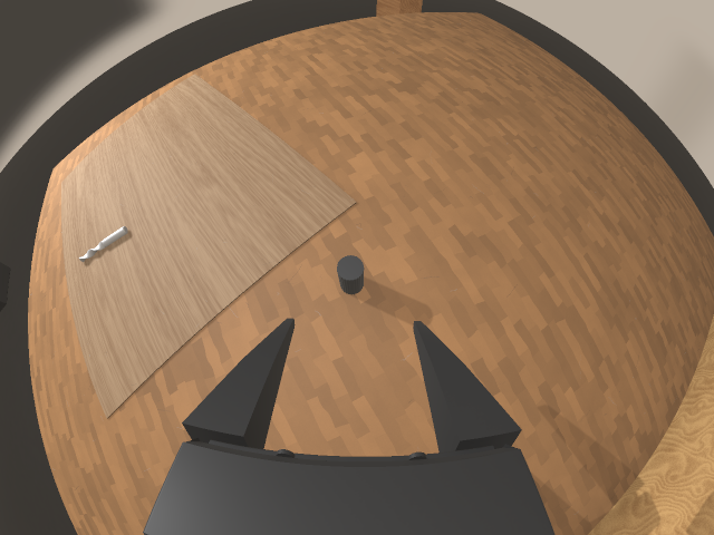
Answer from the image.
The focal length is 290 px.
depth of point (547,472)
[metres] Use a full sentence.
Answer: The depth of point (547,472) is 0.153 metres.
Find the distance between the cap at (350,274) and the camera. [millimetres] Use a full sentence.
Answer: The cap at (350,274) sits 189 millimetres from the camera.
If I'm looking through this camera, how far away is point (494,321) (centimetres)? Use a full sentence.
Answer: Point (494,321) is at a depth of 20.5 centimetres.
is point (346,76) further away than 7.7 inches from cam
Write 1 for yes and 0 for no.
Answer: 1
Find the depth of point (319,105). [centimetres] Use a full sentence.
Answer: Looking through the camera, point (319,105) is about 31.0 centimetres away.
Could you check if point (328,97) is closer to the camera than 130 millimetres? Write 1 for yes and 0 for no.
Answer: 0
